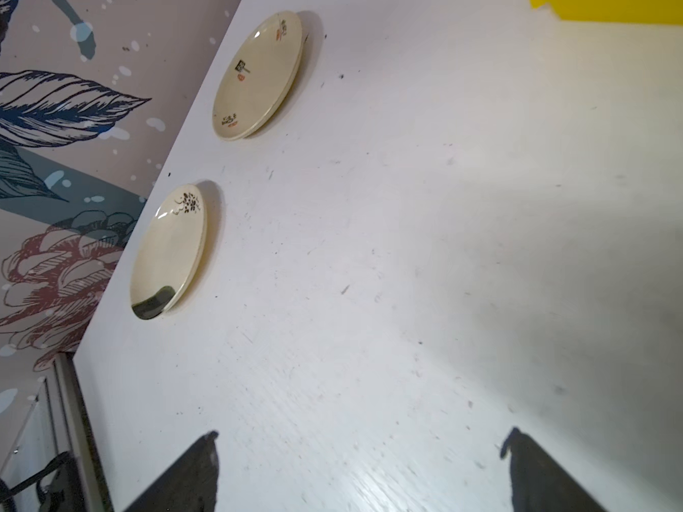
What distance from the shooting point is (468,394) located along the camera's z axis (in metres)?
0.17

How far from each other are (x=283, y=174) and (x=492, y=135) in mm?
192

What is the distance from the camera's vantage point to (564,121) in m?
0.18

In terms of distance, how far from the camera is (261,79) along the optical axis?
408mm

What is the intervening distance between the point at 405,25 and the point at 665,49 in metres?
0.18

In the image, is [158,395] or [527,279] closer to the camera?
[527,279]

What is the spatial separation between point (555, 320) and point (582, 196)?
59mm

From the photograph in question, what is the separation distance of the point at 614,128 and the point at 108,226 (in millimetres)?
666

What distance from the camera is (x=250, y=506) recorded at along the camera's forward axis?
0.786 feet

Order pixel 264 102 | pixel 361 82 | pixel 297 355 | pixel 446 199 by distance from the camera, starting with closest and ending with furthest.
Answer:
pixel 446 199
pixel 297 355
pixel 361 82
pixel 264 102

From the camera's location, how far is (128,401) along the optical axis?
39.3 cm

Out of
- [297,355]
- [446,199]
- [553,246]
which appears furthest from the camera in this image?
[297,355]

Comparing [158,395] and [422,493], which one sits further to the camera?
[158,395]

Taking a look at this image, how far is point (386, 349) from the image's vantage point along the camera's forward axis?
20.6cm

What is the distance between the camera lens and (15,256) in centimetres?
52.4

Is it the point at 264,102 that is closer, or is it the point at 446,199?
the point at 446,199

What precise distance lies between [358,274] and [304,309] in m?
0.05

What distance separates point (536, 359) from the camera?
6.09 inches

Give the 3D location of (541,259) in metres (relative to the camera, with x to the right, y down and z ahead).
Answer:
(0.100, 0.002, 0.165)

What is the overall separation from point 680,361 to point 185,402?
35.0 cm

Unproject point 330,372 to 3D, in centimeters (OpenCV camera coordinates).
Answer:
(-0.6, 7.2, 22.8)

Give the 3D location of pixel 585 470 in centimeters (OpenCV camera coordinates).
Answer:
(9.9, 8.2, 13.3)

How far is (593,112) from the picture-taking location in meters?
0.17
